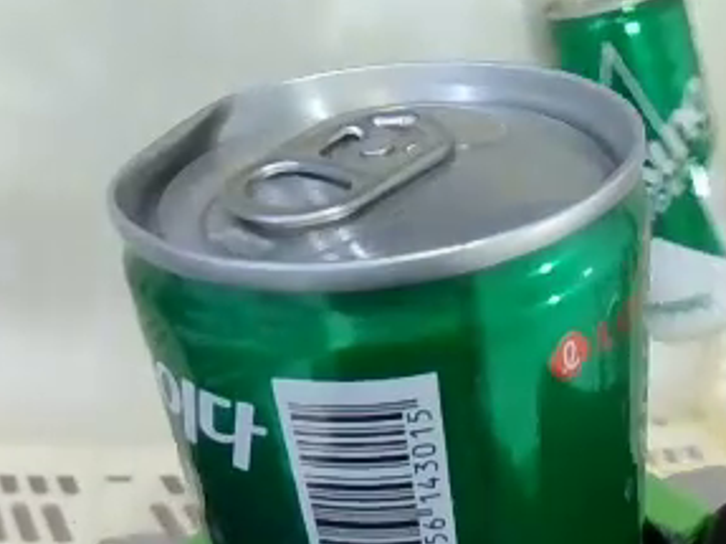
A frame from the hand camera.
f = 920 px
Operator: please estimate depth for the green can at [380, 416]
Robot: Approximately 8.9cm
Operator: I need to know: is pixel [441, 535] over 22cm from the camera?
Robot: No
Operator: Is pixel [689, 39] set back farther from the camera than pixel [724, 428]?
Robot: No
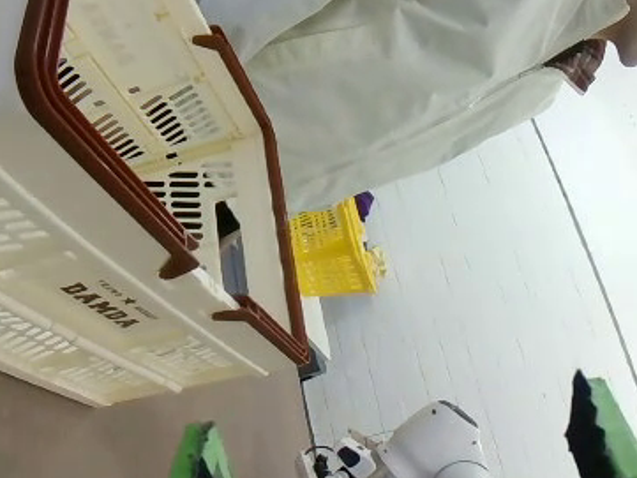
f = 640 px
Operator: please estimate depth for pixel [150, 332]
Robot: Approximately 41.4cm
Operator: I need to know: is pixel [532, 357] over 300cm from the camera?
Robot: Yes
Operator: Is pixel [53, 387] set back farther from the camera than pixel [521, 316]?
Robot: No
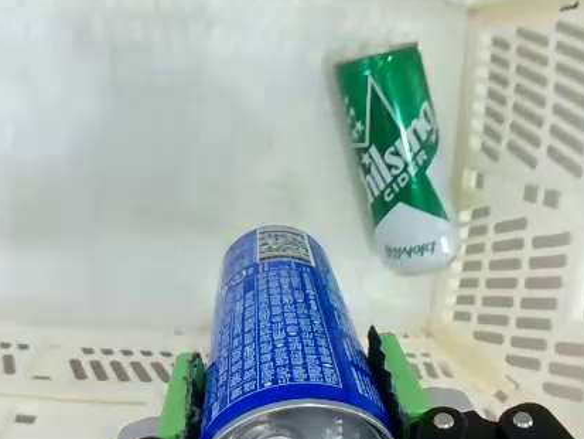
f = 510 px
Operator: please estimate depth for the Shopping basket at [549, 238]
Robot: Approximately 25.0cm
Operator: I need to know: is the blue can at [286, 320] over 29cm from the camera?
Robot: No
